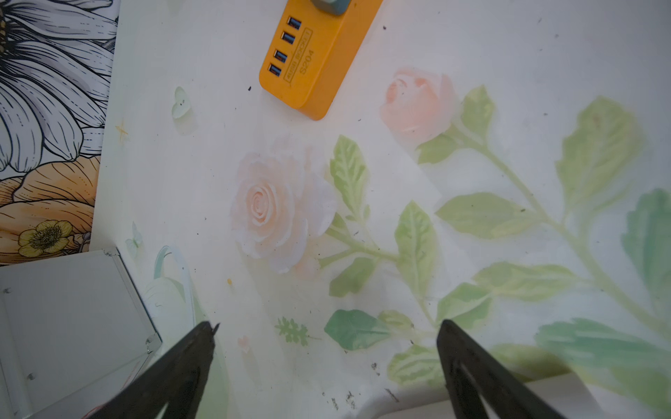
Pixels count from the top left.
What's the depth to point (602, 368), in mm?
123

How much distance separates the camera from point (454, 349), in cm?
8.6

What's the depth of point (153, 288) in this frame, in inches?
12.4

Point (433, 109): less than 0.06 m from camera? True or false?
False.

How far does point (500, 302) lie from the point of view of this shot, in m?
0.142

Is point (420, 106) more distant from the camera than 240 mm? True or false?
False.

